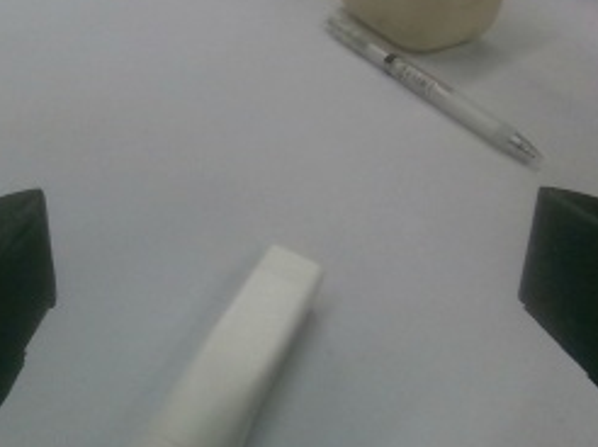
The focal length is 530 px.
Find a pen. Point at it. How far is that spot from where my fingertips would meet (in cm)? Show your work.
Where the fingertips would meet: pixel (281, 212), depth ~ 11.4 cm
Pen: pixel (431, 86), depth ~ 28.0 cm
Forward = object depth - fingertip depth = 28.0 - 11.4 = 16.6 cm
Right of the fingertips ~ 9.4 cm
Down from the fingertips ~ -5.6 cm
Total distance = sqrt(forward**2 + right**2 + down**2) = sqrt(16.6**2 + 9.4**2 + (-5.6)**2) = 19.9 cm
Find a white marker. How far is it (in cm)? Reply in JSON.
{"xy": [239, 363], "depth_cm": 13.7}
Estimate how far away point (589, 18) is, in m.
0.402
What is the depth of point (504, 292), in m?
0.193
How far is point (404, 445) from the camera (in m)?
0.148
